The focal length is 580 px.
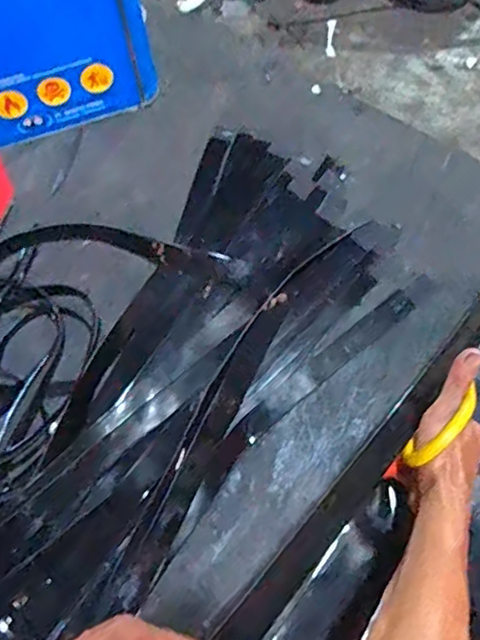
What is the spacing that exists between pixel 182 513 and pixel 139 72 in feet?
1.628

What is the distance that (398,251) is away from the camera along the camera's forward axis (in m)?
0.644

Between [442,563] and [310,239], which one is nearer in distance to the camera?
[442,563]

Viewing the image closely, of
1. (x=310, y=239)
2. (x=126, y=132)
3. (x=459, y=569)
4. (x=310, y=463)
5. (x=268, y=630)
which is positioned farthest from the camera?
(x=126, y=132)

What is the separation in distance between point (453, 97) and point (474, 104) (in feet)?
0.088

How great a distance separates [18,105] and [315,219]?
0.352 m

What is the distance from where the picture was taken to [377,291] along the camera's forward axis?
631 mm

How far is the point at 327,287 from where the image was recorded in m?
0.629

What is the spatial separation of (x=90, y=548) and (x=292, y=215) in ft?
1.319

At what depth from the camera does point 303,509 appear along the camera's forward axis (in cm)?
55.8

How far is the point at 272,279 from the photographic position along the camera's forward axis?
620 millimetres

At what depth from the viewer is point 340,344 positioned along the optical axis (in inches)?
24.31

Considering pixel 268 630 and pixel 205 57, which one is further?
pixel 205 57

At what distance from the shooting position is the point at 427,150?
0.683 meters

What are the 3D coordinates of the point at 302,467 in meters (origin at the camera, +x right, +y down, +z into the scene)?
(0.063, 0.148, 0.573)

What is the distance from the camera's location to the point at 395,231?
25.55 inches

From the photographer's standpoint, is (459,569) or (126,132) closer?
(459,569)

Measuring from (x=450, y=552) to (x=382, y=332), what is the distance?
26.1cm

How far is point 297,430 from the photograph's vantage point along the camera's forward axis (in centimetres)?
58.8

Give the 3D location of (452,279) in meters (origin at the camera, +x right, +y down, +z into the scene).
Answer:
(0.231, -0.042, 0.631)

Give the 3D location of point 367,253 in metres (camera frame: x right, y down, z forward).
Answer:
(0.140, -0.072, 0.641)

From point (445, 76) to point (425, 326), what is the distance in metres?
0.356

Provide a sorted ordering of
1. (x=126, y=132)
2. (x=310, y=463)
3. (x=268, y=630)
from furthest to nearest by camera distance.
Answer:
(x=126, y=132), (x=310, y=463), (x=268, y=630)
